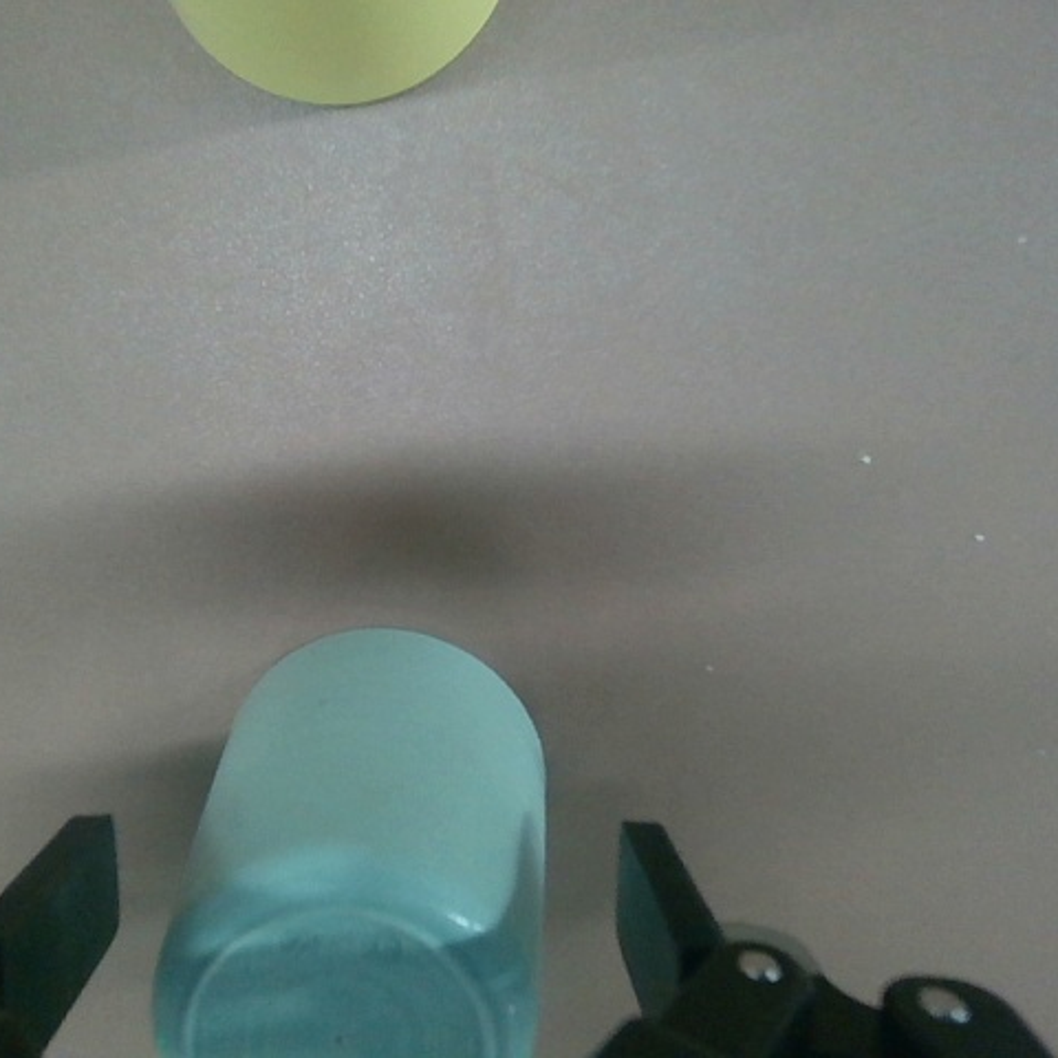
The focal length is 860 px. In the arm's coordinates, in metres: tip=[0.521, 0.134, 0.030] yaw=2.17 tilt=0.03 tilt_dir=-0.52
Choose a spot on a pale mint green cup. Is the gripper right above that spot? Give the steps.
Pale mint green cup: at (362, 871)
Where the gripper would land: (377, 842)
Offset right in the picture ≈ 0.002 m
Offset up in the picture ≈ 0.021 m, after correcting for the viewing angle (in raw pixels, the point is below the landing spot)
Picture right, in the arm's axes = (cos(yaw), sin(yaw)) = (cos(2.17), sin(2.17)) = (-0.564, 0.826)
Picture up, in the arm's axes = (-sin(yaw), cos(yaw)) = (-0.826, -0.564)
Move = offset right × picture right + offset up × picture up = 0.002 × (-0.564, 0.826) + 0.021 × (-0.826, -0.564) = (-0.018, -0.010) m
Target = tip + move = (0.521, 0.134) + (-0.018, -0.010) = (0.503, 0.124) m
Distance to move = √((-0.018)² + (-0.010)²) = 0.021 m
Lined up (within 0.02 m)? 0.021 ≥ 0.02, so no
